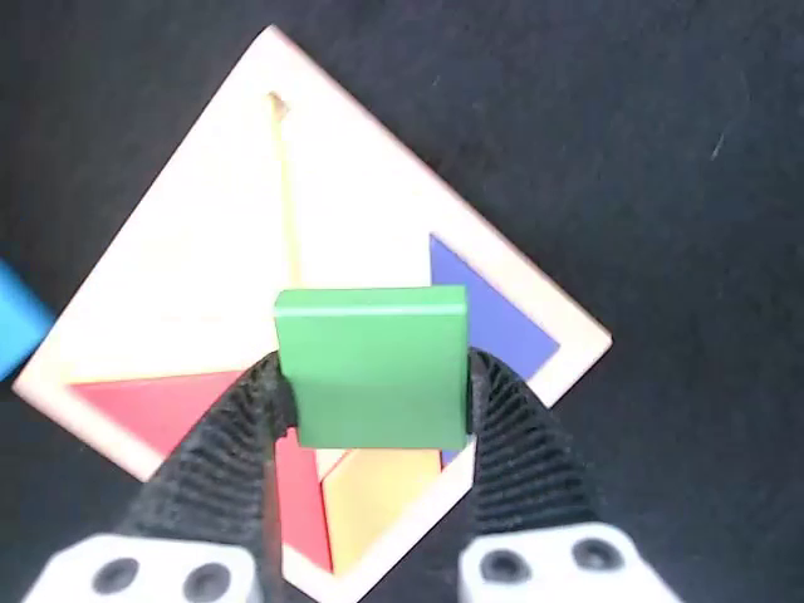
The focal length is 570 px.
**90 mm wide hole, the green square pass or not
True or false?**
True.

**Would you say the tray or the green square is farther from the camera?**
The tray.

